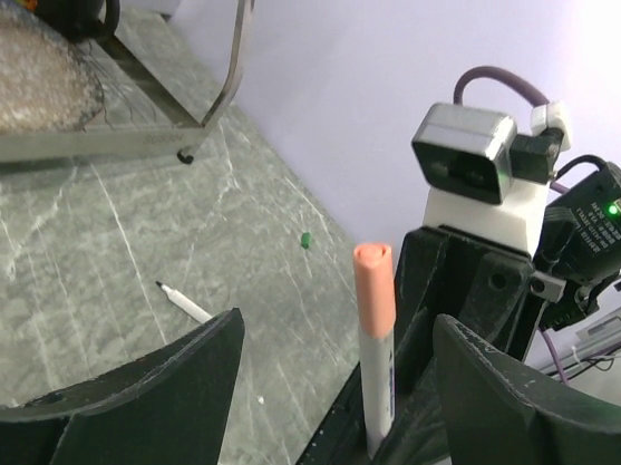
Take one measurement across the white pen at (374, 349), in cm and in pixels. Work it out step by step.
Real span ≈ 1.1 cm
Endpoints: (360, 350), (392, 348)
Apparent span = √((392 − 360)² + (350 − 348)²) = 32 px
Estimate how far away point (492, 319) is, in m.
0.19
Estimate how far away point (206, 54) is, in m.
0.86
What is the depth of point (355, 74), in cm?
78.2
